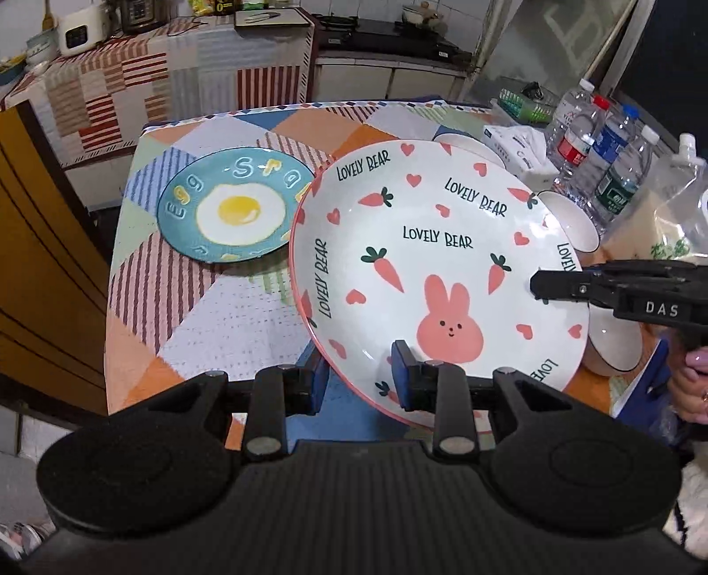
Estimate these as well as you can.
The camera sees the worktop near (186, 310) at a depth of 298 mm.
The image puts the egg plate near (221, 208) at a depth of 370 mm.
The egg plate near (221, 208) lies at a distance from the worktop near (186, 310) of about 136 mm.
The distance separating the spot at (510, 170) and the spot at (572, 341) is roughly 409 mm.
